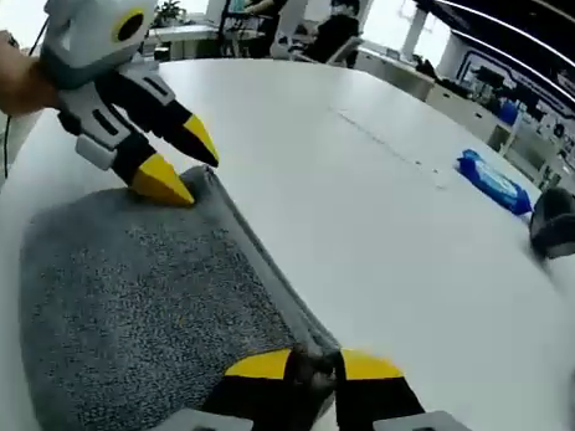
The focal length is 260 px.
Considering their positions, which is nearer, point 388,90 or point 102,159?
point 102,159

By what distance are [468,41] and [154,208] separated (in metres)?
7.356

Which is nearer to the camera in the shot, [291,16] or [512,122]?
[512,122]

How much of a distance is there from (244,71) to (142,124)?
0.514 metres

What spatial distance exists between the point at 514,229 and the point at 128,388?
1.661 feet

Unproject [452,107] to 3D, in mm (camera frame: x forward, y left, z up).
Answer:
(2074, -1607, 1118)

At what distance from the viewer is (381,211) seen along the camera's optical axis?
0.842 feet

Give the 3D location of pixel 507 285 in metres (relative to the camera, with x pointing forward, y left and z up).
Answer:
(0.212, -0.248, -0.075)

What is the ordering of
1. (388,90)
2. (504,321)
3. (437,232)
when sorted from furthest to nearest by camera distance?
(388,90)
(437,232)
(504,321)

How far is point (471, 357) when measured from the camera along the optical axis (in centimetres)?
14.5

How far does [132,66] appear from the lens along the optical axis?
0.162 meters

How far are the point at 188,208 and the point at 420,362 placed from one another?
196 mm

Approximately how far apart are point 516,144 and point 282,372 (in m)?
2.797

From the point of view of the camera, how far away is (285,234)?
0.208 m

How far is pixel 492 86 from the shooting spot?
3.681 metres

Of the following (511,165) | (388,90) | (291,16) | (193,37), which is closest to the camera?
(511,165)

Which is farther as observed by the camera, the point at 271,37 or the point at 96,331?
the point at 271,37

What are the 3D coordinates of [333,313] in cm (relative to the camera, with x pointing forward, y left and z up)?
(16.2, -3.0, -6.4)

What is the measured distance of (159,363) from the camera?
9.5 cm

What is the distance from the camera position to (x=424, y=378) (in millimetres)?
132

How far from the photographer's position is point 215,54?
1916mm

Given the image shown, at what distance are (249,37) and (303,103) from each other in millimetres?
2034

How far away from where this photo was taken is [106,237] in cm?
14.3
